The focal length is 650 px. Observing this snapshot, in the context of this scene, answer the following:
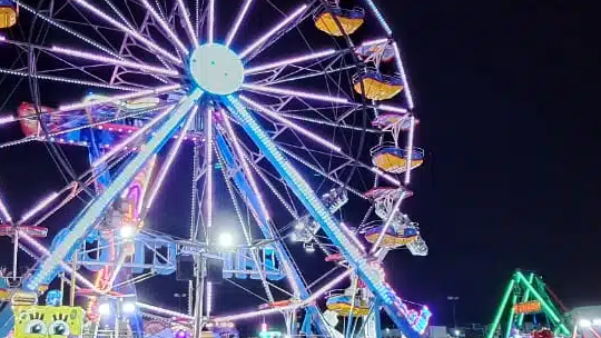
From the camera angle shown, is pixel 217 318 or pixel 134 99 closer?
pixel 134 99

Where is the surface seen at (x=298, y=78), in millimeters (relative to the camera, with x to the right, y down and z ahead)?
(-133, -2681, 19796)

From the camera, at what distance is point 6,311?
1580 centimetres

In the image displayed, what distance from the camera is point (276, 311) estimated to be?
25.6 metres

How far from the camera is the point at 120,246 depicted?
23.0 m

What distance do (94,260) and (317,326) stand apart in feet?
35.9

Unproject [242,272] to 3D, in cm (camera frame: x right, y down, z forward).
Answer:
(-221, 383, 2352)

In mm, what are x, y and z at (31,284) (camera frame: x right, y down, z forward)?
(-6662, 2837, 15345)

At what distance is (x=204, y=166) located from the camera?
2038cm

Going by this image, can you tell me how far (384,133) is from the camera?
70.5ft

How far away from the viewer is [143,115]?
19222 mm

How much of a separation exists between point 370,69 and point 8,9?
10.2 meters

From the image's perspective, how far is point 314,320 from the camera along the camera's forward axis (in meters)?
29.2

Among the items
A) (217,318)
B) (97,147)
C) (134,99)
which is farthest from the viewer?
(217,318)

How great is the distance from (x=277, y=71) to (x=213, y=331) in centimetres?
1100

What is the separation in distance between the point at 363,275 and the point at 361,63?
644cm

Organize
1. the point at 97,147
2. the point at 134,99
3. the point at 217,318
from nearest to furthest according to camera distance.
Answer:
1. the point at 134,99
2. the point at 97,147
3. the point at 217,318

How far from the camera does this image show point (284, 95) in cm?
1964

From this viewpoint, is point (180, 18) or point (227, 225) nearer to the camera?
point (180, 18)

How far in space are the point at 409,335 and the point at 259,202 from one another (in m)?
6.20

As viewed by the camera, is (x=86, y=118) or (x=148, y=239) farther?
(x=148, y=239)

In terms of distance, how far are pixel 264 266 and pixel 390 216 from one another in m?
6.16

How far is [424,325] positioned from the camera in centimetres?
2349
